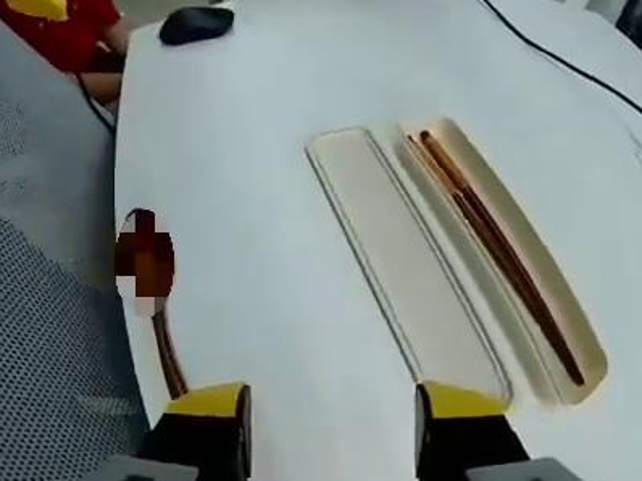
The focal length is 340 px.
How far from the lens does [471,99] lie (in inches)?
12.06

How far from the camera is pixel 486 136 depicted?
0.281 m

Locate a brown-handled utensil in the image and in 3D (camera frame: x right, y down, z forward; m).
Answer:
(170, 355), at (-0.091, 0.070, 0.183)

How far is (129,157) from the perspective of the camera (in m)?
0.265

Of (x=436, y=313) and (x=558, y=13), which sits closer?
(x=436, y=313)

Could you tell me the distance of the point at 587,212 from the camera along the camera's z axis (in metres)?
0.245

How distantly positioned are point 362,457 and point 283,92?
11.87 inches

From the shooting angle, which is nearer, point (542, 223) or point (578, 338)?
point (578, 338)

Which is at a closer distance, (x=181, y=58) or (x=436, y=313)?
(x=436, y=313)

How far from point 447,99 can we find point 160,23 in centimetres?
41.5

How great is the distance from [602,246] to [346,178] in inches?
9.45

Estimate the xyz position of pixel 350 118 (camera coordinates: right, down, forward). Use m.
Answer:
(0.026, -0.106, 0.284)

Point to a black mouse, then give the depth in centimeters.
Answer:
[197,21], 33.9 centimeters

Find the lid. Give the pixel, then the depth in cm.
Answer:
(402, 260), 22.3 cm

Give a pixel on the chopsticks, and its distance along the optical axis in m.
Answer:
(502,254), 0.215 m

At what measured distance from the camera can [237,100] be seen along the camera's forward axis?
296 mm

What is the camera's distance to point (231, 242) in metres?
0.228

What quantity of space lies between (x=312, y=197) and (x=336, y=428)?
15.6 centimetres

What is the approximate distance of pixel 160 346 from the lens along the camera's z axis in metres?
0.185

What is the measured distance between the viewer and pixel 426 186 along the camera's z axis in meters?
0.250

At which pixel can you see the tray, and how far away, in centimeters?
[563, 292], 18.9 centimeters

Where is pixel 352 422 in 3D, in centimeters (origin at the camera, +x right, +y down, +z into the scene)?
(1.8, 10.4, 17.6)
